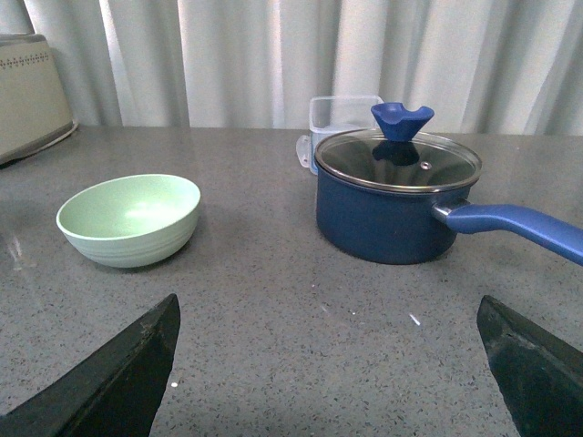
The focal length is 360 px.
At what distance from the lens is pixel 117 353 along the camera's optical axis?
0.243 feet

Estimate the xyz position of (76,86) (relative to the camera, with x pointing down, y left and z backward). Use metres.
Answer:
(-0.287, 0.452, -0.753)

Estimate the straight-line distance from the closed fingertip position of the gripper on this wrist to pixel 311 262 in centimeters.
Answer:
27.5

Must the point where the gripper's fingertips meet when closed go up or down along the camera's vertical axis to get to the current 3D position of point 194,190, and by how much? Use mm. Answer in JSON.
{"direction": "up", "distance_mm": 57}

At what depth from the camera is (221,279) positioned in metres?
0.351

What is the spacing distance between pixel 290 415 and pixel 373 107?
0.967 feet

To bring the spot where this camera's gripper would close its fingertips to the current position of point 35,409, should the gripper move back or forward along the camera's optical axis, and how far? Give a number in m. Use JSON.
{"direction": "back", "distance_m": 0.040}

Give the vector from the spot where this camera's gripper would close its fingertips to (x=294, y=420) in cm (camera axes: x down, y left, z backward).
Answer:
(10.4, 0.6, -13.0)

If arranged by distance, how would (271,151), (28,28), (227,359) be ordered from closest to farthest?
(227,359) < (271,151) < (28,28)

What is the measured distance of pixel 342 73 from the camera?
70.4 centimetres

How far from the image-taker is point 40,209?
470mm

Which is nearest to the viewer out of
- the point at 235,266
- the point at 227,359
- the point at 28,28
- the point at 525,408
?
the point at 525,408

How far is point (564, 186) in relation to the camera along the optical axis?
0.540 m

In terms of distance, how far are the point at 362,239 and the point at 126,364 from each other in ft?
1.015

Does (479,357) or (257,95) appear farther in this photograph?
(257,95)

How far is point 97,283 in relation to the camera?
0.344 m

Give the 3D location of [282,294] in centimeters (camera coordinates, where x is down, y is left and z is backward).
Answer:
(6.5, 0.8, -33.2)

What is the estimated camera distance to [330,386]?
0.251 metres

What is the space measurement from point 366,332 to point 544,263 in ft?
0.726

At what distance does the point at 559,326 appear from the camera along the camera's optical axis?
30.0cm

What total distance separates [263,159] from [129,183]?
0.850 ft

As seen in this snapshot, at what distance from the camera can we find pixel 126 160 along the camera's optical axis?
0.623m

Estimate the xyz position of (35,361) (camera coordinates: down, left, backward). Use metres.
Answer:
(0.104, 0.192, -0.269)

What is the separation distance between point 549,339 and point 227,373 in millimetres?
224

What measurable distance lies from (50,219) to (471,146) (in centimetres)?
70.5

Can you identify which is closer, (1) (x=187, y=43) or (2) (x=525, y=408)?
(2) (x=525, y=408)

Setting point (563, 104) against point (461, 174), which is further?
point (563, 104)
